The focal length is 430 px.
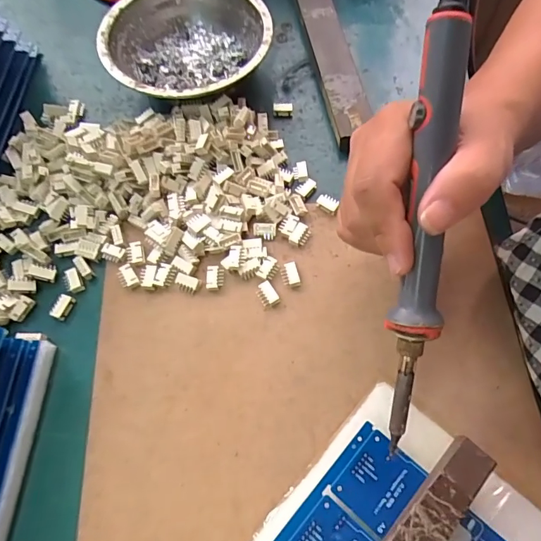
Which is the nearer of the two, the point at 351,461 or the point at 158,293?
the point at 351,461

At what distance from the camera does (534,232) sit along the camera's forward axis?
0.22 m

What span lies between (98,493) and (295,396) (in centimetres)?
12.0

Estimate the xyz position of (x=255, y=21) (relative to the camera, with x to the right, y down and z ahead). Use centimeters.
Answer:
(-1.0, -19.9, 35.5)

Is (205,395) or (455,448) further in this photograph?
(205,395)

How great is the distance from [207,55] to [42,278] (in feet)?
0.70

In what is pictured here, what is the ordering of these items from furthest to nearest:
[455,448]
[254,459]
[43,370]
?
[43,370], [254,459], [455,448]

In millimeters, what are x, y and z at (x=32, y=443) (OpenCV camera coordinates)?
(-136, 101, 270)

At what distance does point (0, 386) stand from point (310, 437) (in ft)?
0.58

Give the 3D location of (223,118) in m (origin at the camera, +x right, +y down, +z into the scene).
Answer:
(-0.033, -0.113, 0.332)

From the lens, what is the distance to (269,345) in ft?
0.91

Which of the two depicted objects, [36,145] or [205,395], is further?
[36,145]

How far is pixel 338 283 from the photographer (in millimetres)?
289

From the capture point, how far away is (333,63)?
348 mm

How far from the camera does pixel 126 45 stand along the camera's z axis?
36.4 centimetres

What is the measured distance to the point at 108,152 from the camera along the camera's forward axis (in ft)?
1.05

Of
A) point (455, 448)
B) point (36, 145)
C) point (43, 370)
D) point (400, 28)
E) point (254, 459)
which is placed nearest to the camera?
point (455, 448)

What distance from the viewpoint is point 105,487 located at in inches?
9.94

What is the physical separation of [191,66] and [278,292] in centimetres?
20.2

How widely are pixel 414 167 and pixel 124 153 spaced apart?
213 mm

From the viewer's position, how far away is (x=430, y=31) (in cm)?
17.0

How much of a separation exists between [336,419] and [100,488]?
0.447ft

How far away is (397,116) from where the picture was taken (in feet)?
0.63
